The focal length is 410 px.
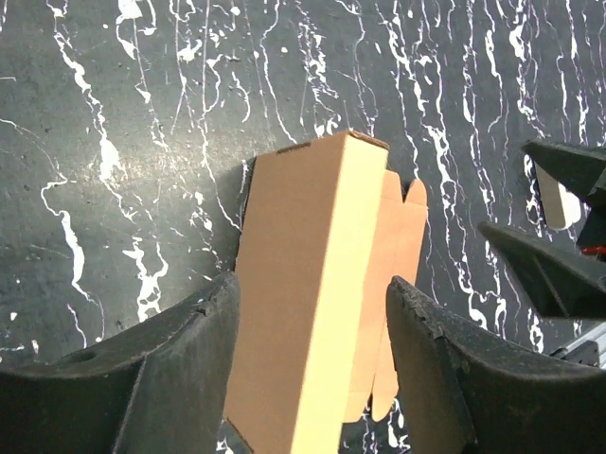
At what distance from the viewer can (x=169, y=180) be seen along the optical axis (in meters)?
0.310

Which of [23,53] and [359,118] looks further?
[359,118]

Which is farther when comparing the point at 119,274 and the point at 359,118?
the point at 359,118

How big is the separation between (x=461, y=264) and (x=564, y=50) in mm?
344

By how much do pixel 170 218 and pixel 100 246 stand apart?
51 mm

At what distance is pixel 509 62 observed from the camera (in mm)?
488

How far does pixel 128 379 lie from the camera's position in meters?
0.063

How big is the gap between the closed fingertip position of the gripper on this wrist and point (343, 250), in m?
0.079

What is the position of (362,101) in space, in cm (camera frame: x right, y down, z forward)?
(5.7, -11.9, 38.9)

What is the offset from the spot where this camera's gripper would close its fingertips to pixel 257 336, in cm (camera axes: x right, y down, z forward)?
(-3.3, 5.3, 12.1)

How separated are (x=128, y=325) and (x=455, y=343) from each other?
0.899 feet

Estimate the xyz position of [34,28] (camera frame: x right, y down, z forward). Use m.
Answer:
(-0.174, -0.128, 0.270)

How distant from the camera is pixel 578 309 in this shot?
252mm

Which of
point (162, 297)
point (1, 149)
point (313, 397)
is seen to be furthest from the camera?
point (162, 297)

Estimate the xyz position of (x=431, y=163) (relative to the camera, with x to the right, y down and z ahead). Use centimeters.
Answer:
(13.7, -6.8, 43.2)

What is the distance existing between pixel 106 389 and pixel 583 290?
281mm

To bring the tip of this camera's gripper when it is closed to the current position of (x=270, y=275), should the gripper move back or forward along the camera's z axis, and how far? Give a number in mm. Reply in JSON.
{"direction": "forward", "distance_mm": 123}

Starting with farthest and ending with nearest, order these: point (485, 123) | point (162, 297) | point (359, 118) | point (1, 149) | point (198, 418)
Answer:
point (485, 123), point (359, 118), point (162, 297), point (1, 149), point (198, 418)

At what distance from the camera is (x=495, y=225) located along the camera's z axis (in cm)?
26.4

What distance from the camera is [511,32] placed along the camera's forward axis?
48.9 cm

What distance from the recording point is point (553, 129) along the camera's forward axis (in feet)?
1.751

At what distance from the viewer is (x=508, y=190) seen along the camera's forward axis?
49.3 cm

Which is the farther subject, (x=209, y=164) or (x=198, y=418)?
(x=209, y=164)

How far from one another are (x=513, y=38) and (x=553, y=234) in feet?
0.854

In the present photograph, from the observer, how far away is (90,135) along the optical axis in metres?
0.286

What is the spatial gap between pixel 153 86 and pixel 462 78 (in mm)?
330

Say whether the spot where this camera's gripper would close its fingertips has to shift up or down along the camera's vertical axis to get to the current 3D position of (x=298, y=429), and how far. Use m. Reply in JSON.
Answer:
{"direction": "down", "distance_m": 0.089}
